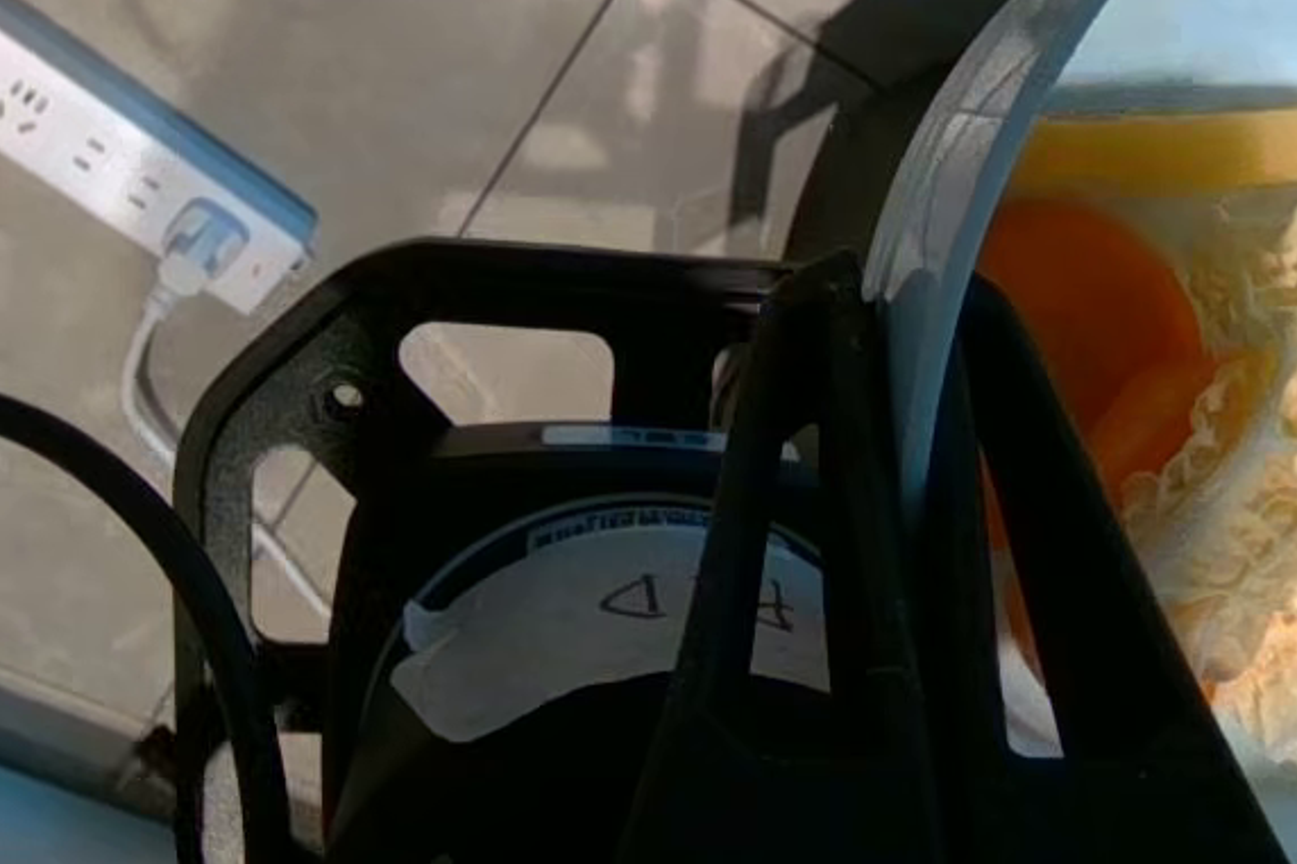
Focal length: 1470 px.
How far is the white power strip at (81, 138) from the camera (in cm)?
69.1
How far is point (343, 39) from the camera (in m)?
0.688
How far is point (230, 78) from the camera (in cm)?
69.6
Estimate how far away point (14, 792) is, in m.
0.897
